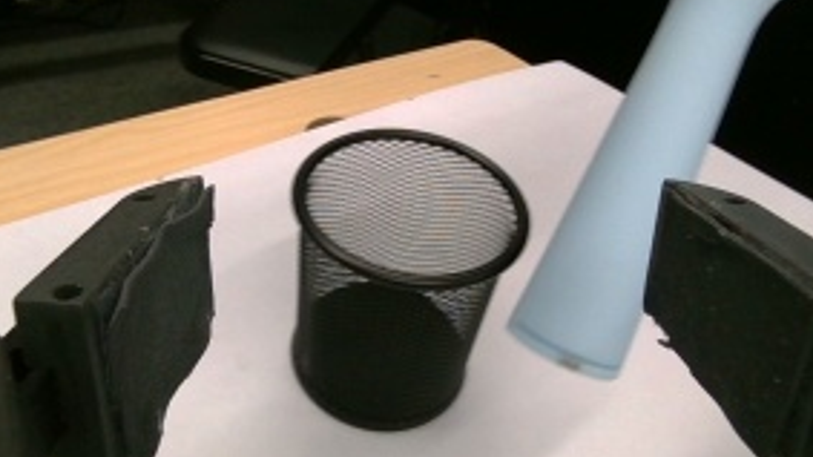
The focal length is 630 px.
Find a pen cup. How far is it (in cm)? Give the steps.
Location: (409, 208)
Edge pixels: (410, 130), (410, 426)
Apparent size = 426 - 130 = 296 px
Physical size ≈ 12.7 cm
Depth = focal length · physical size / apparent size = 630 · 12.7 / 296 = 27.0 cm
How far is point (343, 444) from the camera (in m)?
0.262
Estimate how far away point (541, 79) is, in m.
0.561
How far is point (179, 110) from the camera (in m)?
0.471
